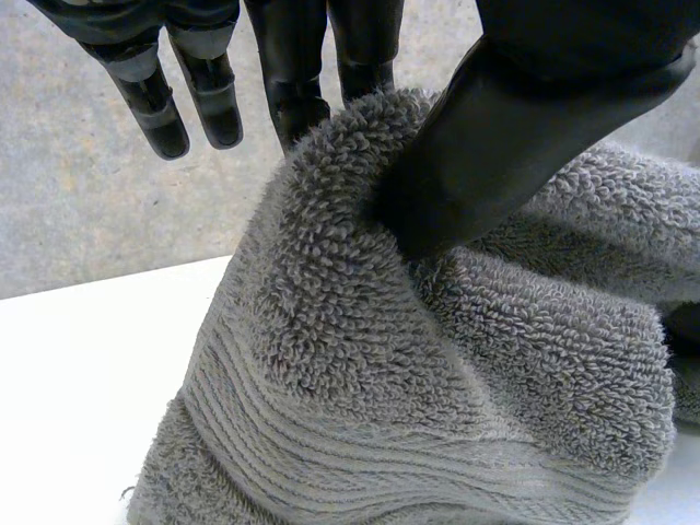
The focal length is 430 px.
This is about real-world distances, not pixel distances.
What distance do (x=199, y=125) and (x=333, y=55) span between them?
0.24 meters

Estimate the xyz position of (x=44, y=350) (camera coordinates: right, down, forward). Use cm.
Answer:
(-33.3, 9.2, 46.2)

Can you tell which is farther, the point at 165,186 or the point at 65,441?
the point at 165,186

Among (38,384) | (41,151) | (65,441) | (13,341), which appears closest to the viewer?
(65,441)

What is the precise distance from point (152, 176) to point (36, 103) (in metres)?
0.16

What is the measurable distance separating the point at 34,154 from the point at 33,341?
0.828 ft

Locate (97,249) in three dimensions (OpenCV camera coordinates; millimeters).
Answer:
(-367, -24, 619)

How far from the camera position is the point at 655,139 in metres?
1.00

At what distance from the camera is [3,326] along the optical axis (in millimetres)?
515

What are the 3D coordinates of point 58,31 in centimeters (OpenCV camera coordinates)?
(-37.0, -29.7, 53.8)

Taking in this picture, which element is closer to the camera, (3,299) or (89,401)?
(89,401)

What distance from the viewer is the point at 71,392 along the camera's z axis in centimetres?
39.4

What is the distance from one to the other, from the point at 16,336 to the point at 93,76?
34.4 cm

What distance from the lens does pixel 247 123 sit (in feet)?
2.15

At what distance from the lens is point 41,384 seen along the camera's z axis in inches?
16.05

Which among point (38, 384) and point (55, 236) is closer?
point (38, 384)

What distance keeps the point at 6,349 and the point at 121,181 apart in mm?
261

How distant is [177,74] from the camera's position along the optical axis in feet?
1.97

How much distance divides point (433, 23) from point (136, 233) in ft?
1.97

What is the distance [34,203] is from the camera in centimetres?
57.4

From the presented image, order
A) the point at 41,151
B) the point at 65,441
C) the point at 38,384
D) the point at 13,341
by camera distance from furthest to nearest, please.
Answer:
the point at 41,151, the point at 13,341, the point at 38,384, the point at 65,441

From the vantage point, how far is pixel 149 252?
0.65 metres

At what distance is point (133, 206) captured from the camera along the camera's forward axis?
0.62 metres
